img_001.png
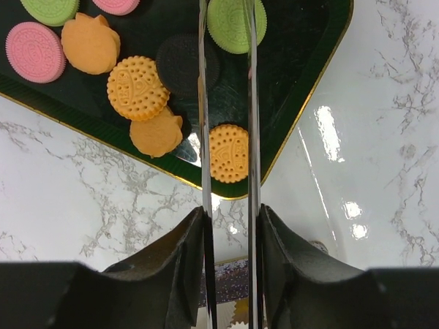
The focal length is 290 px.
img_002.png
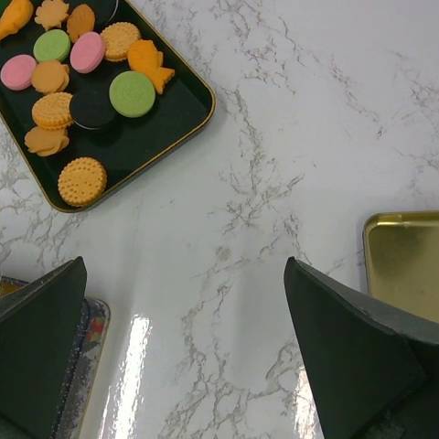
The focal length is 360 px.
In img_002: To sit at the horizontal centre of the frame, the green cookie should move right.
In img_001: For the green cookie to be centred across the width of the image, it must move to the right.
